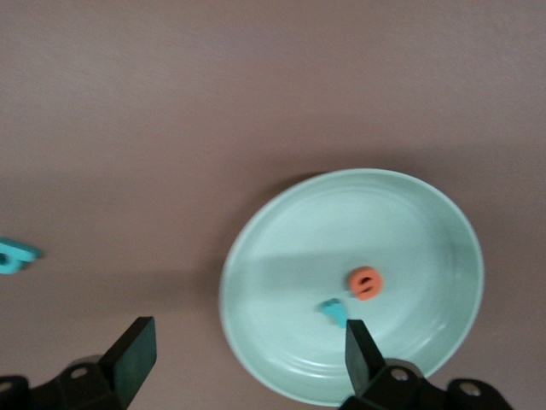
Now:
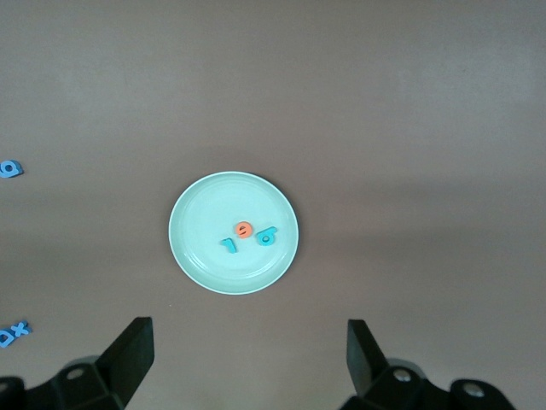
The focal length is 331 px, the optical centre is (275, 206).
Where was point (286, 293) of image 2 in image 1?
hidden
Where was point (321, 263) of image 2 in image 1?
[499, 332]
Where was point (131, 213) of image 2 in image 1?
[137, 260]
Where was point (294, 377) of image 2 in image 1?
out of view
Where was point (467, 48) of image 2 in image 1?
out of view
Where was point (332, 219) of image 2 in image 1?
[530, 254]
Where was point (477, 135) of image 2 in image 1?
out of view
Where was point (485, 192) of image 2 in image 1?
out of view
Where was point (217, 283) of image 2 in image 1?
[312, 383]
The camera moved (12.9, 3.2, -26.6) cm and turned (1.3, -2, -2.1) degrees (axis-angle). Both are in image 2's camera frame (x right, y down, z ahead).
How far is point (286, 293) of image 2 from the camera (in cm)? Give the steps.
Same point in image 1: hidden, so can't triangulate
Depth: about 56.0 cm
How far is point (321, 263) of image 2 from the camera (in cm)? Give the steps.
Same point in image 1: (499, 332)
Lens distortion: small
With the camera's turn undone = (499, 332) rotated by (-1.3, 2, 2.1) degrees = (513, 353)
Disparity in x = 513 - 321 = 192 px
Pixels from centre = 513 - 275 = 238 px
Depth = (focal length * move right - pixels from centre * move ahead) / disparity = (331 * 12.9 - 238 * (-26.6)) / 192 = (4269.9 - (-6330.8)) / 192 = 10600.7 / 192 = 55.2 cm
